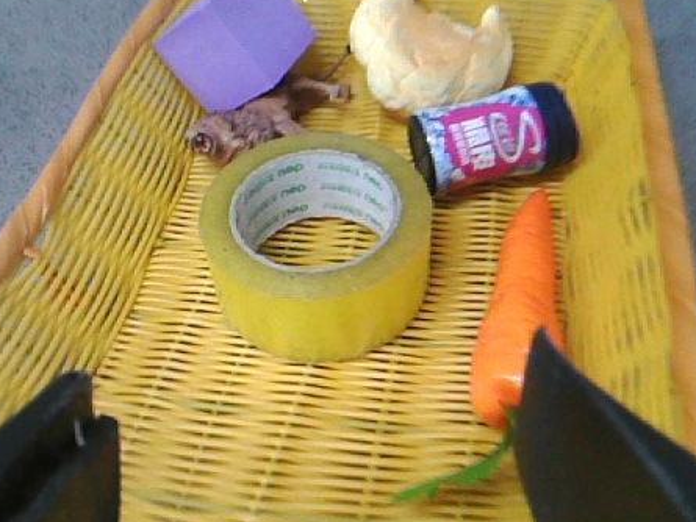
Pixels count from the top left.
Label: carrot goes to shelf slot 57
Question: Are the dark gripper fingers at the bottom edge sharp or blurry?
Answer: Blurry

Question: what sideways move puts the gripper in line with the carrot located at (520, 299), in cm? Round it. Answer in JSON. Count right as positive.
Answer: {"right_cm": 9}

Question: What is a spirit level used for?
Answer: It is used to check whether a surface is level or upright.

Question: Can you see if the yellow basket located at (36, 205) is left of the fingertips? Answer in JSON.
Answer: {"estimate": true}

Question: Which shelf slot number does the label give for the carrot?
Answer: 57

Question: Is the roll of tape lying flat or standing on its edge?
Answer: Lying flat

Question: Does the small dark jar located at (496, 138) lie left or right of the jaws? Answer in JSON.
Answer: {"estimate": "right"}

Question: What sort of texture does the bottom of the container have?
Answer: A woven texture

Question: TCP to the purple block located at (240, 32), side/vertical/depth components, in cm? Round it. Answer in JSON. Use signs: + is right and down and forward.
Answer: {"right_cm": -4, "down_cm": -1, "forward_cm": 35}

